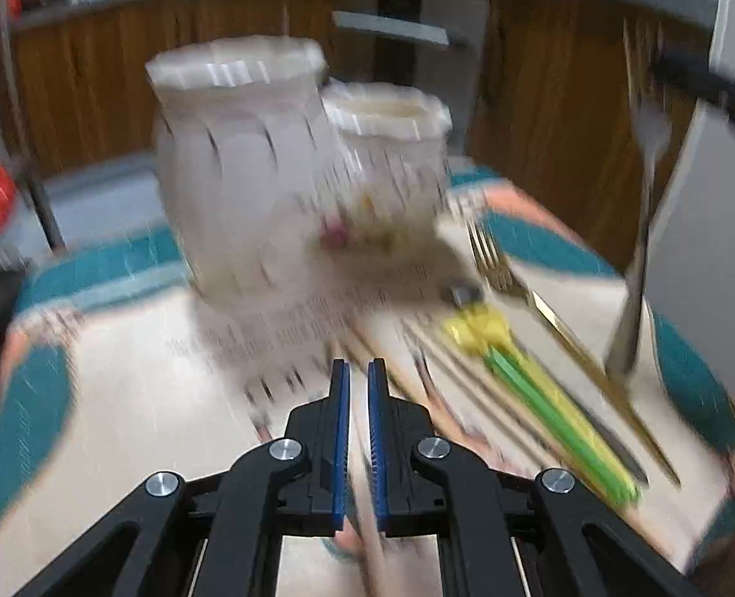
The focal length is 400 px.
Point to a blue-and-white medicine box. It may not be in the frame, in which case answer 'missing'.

missing

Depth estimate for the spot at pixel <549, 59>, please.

~0.495 m.

